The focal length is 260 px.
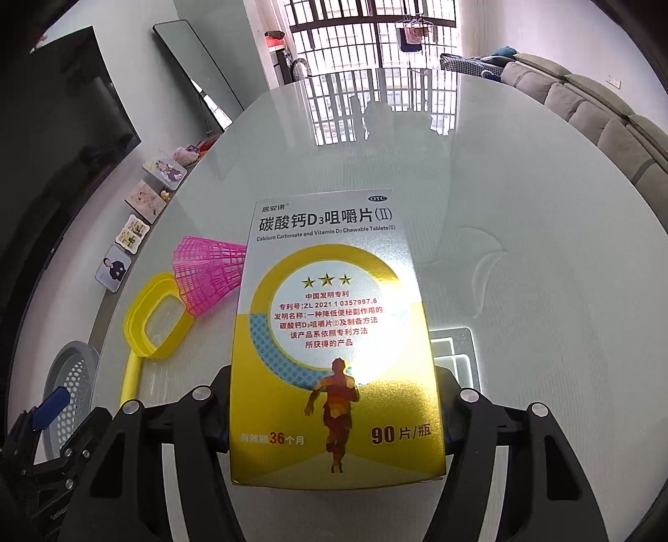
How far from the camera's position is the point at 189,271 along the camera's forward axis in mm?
152

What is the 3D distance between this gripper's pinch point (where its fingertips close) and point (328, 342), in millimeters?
53

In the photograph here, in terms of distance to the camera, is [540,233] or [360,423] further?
[540,233]

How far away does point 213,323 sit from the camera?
0.569 feet

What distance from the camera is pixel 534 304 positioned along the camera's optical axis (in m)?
0.140

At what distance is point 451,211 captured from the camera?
19.9 cm

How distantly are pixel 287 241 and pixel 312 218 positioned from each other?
0.016 m

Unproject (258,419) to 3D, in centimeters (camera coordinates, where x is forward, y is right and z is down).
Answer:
(6.8, -2.3, 4.1)

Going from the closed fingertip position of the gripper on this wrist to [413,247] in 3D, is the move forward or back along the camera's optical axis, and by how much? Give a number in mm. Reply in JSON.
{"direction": "forward", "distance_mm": 55}

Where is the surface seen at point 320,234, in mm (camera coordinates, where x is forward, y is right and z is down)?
(102, -6, -20)

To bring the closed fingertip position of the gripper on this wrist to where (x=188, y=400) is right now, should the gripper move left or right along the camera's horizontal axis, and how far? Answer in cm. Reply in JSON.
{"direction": "left", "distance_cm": 4.9}

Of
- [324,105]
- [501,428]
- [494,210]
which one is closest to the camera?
[501,428]

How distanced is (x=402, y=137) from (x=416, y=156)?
56mm

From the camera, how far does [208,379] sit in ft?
0.490

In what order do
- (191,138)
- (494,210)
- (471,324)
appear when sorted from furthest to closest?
(191,138) → (494,210) → (471,324)

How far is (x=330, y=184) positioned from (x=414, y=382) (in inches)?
8.63

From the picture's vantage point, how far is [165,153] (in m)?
1.070

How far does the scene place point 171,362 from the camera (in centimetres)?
15.9

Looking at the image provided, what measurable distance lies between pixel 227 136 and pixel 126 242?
0.807 metres

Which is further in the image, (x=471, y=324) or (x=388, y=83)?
(x=388, y=83)

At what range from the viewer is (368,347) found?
0.079 m

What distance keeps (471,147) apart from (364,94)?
31.0 centimetres

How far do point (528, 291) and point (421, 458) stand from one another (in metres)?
0.151

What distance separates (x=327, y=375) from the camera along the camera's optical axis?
0.245 ft

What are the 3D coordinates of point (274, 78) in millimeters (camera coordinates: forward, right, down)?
(1684, -529, -1829)

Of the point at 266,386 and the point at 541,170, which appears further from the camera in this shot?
the point at 541,170

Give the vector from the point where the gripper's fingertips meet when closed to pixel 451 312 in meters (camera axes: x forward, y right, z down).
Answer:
(0.021, 0.073, -0.019)
